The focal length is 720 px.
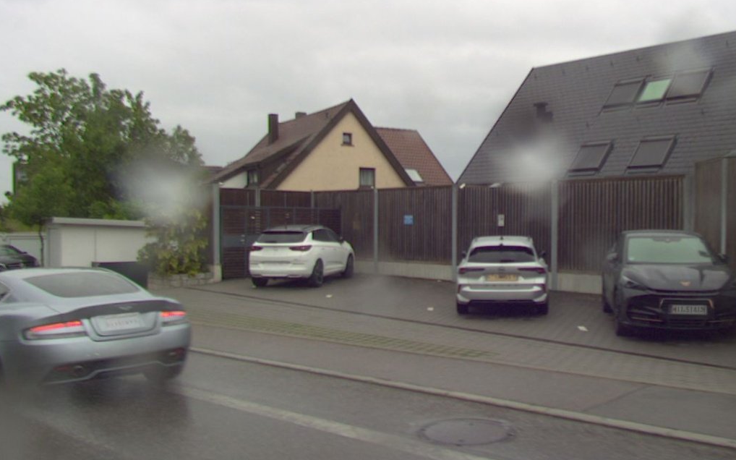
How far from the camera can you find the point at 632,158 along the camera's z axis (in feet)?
84.1

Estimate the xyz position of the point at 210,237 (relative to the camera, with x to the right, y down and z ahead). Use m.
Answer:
(-4.54, 0.23, 21.74)

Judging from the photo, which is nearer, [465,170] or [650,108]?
[650,108]

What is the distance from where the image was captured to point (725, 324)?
31.8 ft

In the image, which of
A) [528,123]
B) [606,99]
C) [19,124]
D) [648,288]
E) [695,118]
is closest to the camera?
[648,288]

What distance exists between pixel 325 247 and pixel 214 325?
13.5 meters

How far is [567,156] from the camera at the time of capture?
28169mm

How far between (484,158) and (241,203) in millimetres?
12321

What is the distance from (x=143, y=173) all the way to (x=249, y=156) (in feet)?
39.5

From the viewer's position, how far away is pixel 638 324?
1019 centimetres

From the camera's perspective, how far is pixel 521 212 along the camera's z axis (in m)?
18.3

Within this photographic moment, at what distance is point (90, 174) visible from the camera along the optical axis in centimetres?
3436

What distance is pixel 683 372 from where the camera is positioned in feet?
31.9

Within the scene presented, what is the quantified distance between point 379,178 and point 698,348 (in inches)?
1228

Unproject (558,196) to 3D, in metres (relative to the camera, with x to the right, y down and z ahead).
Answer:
(4.72, -0.82, 17.45)

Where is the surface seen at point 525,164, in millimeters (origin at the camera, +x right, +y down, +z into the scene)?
(6612, -2663, 29758)

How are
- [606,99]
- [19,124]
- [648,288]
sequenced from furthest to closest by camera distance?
[19,124], [606,99], [648,288]

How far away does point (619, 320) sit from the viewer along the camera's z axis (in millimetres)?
11126

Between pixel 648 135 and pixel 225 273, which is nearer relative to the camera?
pixel 225 273

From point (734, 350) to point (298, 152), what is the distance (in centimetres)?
3130

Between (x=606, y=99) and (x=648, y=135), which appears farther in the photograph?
(x=606, y=99)

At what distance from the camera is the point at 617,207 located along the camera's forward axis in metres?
16.2

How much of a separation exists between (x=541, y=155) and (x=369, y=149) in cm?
1305
